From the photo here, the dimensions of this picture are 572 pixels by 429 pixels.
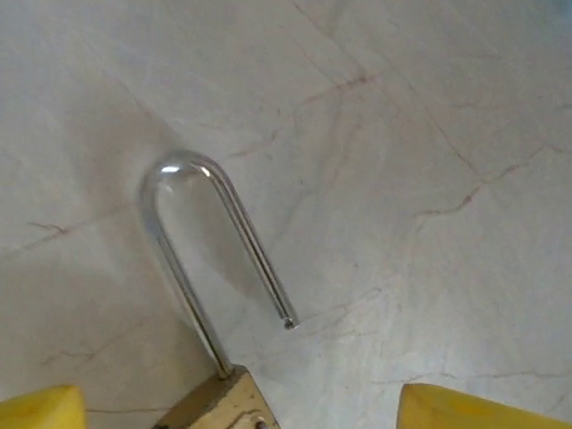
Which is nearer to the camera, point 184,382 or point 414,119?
point 184,382

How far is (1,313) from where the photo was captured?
0.10 m

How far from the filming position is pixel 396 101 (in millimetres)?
156

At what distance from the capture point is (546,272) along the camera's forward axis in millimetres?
184

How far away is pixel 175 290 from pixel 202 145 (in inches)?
1.47

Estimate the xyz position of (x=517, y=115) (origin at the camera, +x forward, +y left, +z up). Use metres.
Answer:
(0.183, -0.081, 0.035)

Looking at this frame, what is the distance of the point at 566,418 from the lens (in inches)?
7.19

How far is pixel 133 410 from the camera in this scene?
11.1 centimetres

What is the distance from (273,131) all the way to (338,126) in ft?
0.07

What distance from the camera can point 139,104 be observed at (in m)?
0.12

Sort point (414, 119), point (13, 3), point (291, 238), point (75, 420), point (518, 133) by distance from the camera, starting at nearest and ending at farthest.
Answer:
point (75, 420) → point (13, 3) → point (291, 238) → point (414, 119) → point (518, 133)

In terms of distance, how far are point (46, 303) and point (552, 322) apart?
168 mm

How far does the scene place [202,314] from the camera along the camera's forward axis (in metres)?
0.12

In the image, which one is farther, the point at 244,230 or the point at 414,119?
the point at 414,119

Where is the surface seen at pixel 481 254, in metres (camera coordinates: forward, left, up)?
(0.169, -0.064, -0.013)

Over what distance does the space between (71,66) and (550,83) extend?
169 mm

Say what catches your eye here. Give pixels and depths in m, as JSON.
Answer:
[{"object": "long silver shackle", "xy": [250, 242], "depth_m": 0.129}]

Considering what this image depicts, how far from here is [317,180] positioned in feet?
0.46
